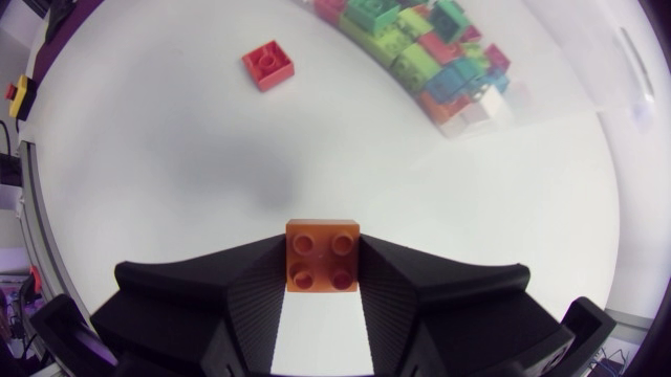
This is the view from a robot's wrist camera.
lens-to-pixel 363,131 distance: 18.9 cm
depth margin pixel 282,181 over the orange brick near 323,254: 8.7 cm
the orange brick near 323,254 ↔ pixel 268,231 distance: 9.2 cm
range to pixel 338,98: 19.1 cm
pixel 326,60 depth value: 19.5 cm
